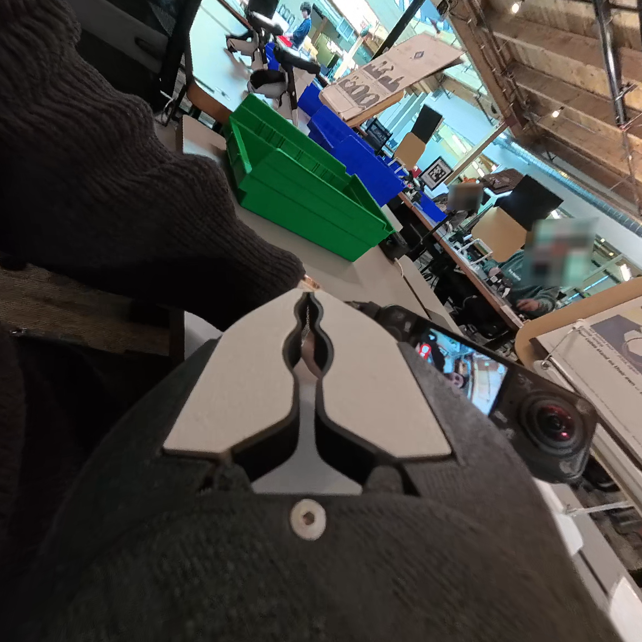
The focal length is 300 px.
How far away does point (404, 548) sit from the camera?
5.0cm

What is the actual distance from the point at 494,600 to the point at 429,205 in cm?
301.0

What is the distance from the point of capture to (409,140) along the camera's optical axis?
2.667 metres

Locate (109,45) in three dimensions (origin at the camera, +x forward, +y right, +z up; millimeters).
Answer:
(677, -503, 657)

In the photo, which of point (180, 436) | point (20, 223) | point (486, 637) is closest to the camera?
point (486, 637)

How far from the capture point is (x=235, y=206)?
17.26 inches

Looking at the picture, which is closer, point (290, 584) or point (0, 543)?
point (290, 584)

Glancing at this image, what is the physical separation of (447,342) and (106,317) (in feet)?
3.556

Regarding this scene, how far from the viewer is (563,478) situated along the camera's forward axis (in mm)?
141

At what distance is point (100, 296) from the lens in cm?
97.3

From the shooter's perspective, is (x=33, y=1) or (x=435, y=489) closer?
(x=435, y=489)

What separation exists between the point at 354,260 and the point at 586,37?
6.331 m

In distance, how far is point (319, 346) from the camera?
10.4 centimetres

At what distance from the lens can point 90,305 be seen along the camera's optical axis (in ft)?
3.064

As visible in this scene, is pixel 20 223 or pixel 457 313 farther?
pixel 457 313

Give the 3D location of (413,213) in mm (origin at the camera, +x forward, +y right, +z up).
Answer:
(2500, 755, 898)

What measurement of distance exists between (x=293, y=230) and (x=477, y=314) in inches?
69.06

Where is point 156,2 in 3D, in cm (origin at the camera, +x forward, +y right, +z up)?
(65.8, -38.0, 73.7)

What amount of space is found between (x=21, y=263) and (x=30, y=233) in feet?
3.263

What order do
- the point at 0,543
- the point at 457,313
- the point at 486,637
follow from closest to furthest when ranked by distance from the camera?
1. the point at 486,637
2. the point at 0,543
3. the point at 457,313

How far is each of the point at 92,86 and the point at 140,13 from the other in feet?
2.763

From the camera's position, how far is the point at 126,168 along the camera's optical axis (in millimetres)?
164

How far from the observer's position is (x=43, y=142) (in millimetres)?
140
